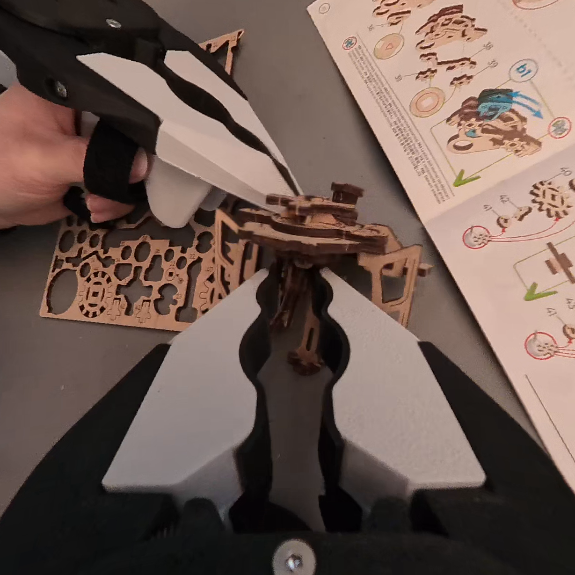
proximity winner the wooden model seen at (308, 227) vs the punched-out wooden parts sheet seen at (123, 280):
wooden model
range to pixel (72, 233) (inches):
10.7
spatial distance the wooden model seen at (308, 227) to the punched-out wooden parts sheet seen at (123, 280) (inches):
5.9
measured depth of pixel (393, 76) (inches):
7.1
pixel (236, 224) observed depth (inches):
6.0
camera-nearest of pixel (338, 469) and pixel (126, 330):
pixel (338, 469)
